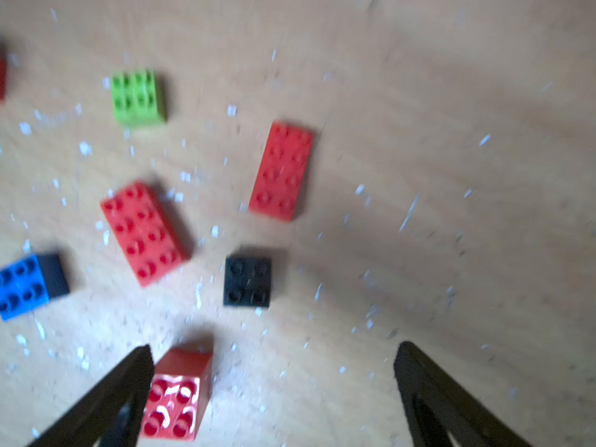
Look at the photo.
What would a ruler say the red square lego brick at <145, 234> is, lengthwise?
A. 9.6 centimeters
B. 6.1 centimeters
B

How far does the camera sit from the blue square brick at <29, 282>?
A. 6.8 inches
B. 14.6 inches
A

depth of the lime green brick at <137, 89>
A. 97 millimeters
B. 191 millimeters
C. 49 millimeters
B

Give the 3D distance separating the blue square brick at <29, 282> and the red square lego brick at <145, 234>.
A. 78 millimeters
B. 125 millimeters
A

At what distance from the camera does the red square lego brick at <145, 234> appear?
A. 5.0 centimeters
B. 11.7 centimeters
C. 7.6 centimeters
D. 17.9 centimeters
D

